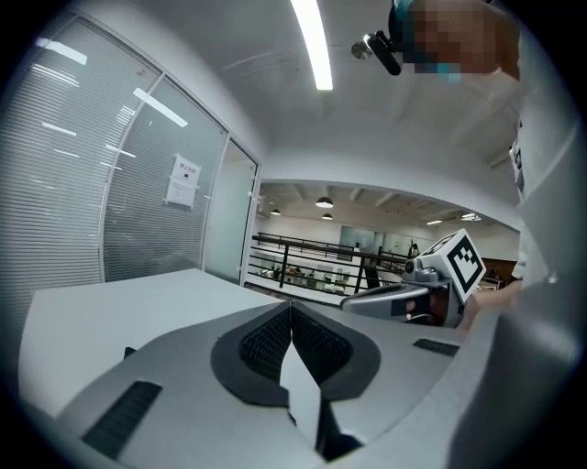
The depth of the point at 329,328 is 0.07 meters.
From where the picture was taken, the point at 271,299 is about 0.66 meters away.
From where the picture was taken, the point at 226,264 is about 1.89 meters away.
